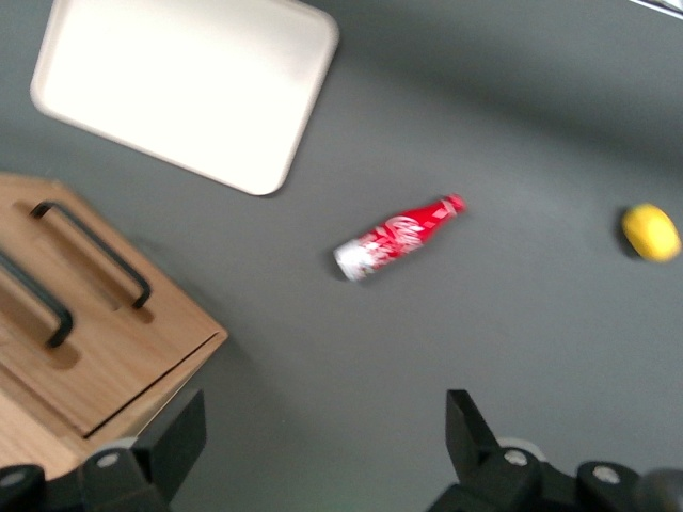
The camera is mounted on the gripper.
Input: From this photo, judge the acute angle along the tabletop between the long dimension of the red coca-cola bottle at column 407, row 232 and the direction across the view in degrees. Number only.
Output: 30
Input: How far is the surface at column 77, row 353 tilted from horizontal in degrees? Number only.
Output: 89
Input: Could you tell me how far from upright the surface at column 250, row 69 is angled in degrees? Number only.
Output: 90
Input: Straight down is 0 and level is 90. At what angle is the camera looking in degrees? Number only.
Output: 6
